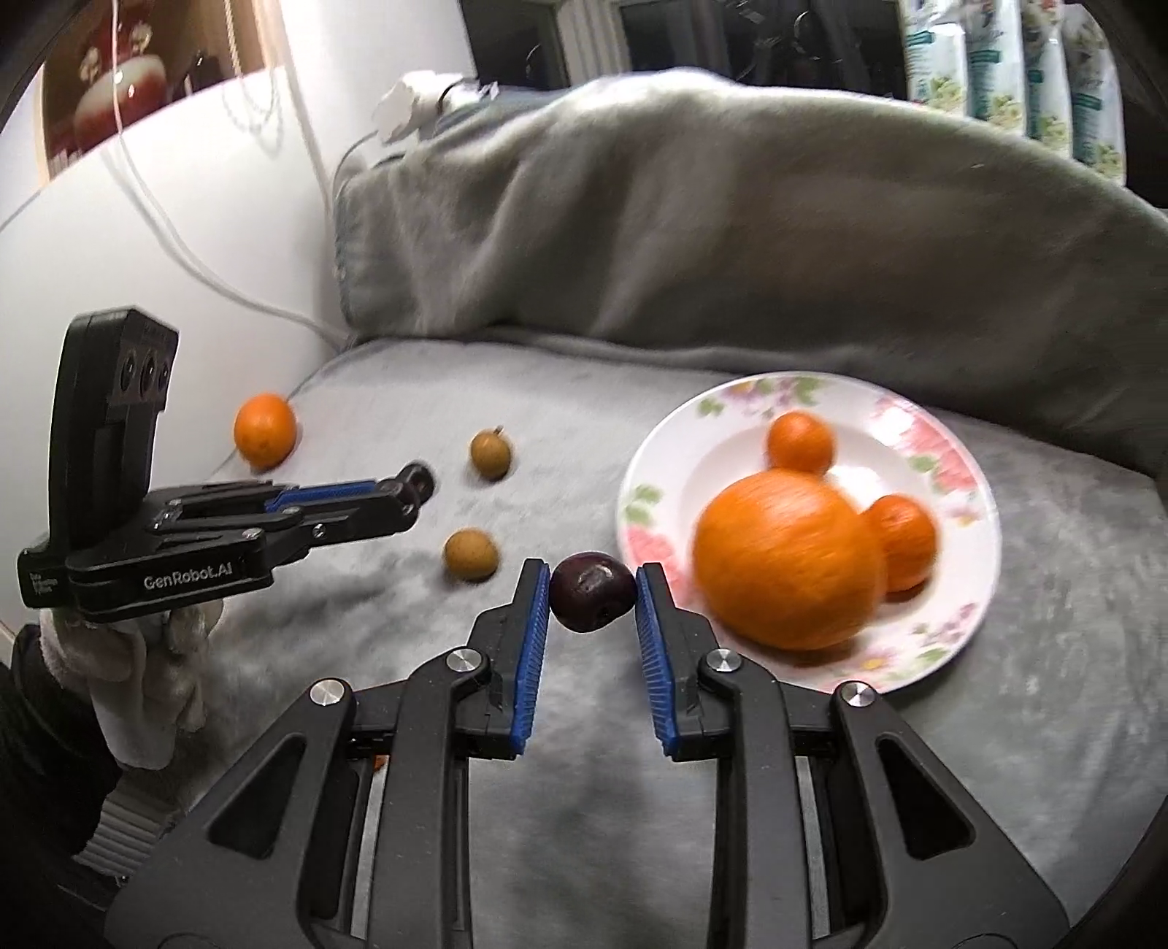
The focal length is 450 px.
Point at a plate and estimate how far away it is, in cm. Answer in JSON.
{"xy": [890, 446], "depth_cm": 19.8}
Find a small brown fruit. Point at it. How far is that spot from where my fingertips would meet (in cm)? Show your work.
Where the fingertips would meet: pixel (590, 585), depth: about 12.9 cm
Small brown fruit: pixel (472, 555), depth: about 20.7 cm
Ahead = object depth - fingertip depth = 20.7 - 12.9 = 7.8 cm
Right of the fingertips: about -5.6 cm
Down from the fingertips: about 0.8 cm
Distance = sqrt(ahead^2 + right^2 + down^2) = sqrt(7.8^2 + (-5.6)^2 + 0.8^2) = 9.6 cm
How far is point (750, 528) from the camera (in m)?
0.13
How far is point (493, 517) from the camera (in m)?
0.24
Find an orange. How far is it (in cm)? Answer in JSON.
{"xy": [788, 565], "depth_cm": 11.8}
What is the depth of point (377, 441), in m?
0.32
